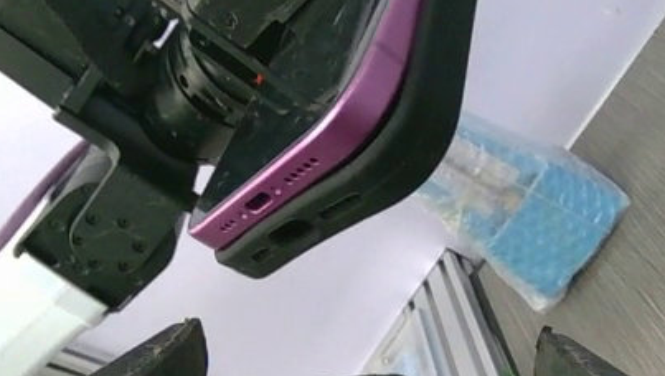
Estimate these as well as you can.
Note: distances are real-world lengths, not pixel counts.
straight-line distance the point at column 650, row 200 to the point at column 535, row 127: 220 millimetres.
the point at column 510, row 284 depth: 552 millimetres.
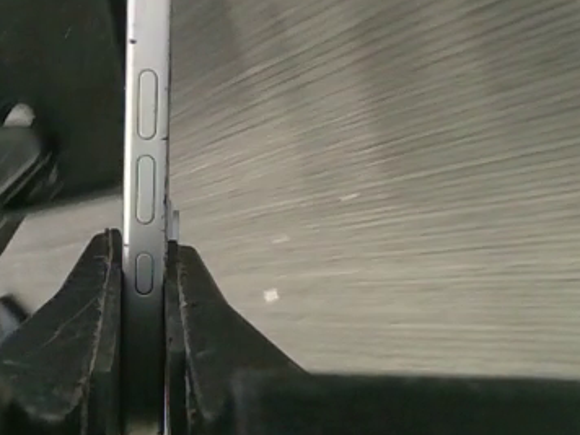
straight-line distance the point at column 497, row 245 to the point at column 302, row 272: 89 millimetres.
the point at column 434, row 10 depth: 214 millimetres.
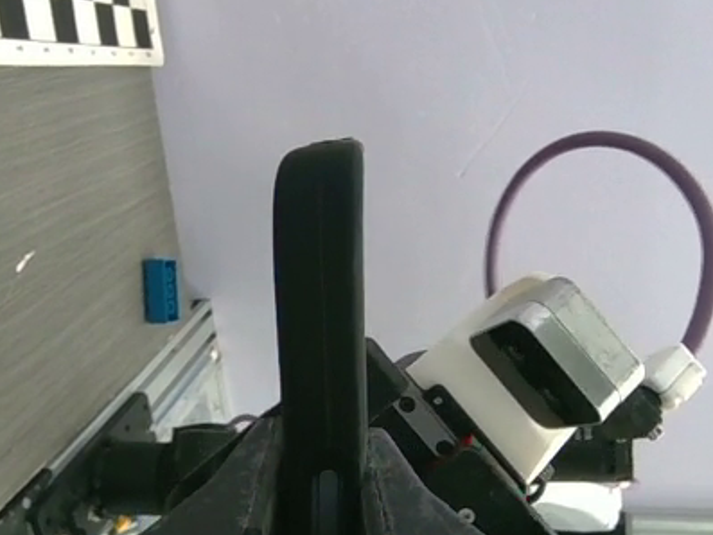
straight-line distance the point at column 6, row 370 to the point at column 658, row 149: 635 millimetres.
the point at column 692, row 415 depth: 879 millimetres.
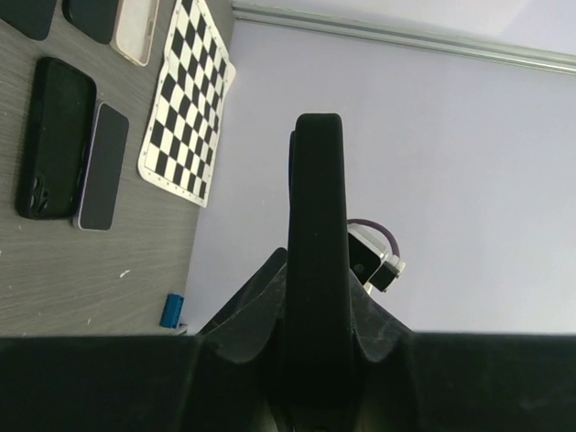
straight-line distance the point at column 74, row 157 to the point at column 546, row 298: 936 millimetres.
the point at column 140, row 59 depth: 531 millimetres.
